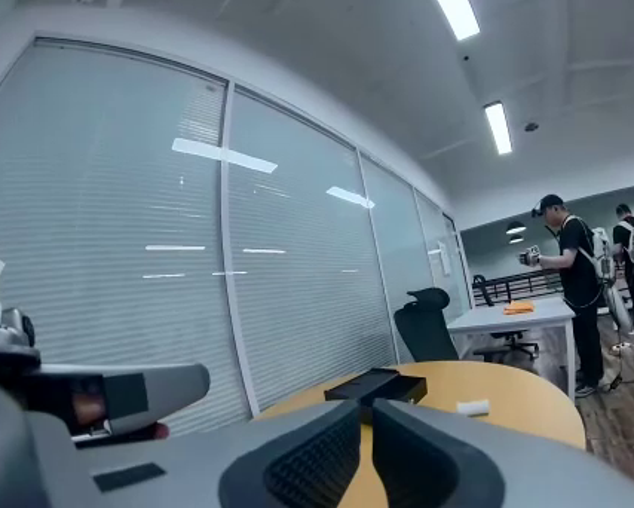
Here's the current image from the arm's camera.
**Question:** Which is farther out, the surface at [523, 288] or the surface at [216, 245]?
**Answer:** surface at [523, 288]

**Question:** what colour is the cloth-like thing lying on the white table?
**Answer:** it's orange.

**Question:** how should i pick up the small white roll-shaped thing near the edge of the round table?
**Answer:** grip it gently around its middle

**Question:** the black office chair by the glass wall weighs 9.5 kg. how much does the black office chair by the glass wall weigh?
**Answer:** 9.5 kg

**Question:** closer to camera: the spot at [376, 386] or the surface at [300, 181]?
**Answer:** spot at [376, 386]

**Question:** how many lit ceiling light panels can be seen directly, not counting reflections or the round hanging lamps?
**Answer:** two of them

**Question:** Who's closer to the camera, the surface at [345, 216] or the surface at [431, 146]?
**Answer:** surface at [345, 216]

